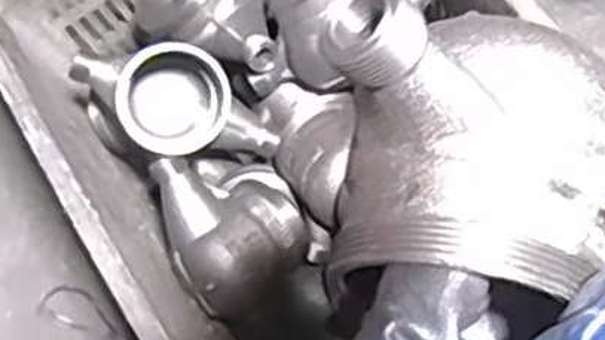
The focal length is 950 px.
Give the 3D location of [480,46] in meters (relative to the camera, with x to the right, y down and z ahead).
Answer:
(0.048, -0.033, 0.252)

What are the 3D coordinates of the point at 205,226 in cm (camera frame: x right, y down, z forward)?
(-6.8, 4.0, 70.1)

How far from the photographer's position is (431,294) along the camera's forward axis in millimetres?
232

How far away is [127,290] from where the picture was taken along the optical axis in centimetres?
60.2

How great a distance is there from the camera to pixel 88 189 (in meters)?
0.645

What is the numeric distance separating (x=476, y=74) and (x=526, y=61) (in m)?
0.015

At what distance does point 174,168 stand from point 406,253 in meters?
0.476

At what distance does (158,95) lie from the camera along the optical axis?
755 mm

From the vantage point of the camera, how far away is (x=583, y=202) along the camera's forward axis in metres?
0.241

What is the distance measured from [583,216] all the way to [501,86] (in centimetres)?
4.0

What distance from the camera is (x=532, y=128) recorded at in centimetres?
24.2

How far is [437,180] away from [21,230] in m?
0.762

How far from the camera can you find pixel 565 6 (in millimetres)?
900

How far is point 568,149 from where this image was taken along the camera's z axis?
0.797 feet

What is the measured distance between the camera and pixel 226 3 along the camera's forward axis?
737 millimetres

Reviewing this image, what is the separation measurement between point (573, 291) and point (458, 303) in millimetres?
29

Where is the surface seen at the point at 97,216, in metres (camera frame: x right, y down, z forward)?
(-0.130, 0.028, 0.629)

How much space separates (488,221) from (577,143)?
0.034 m
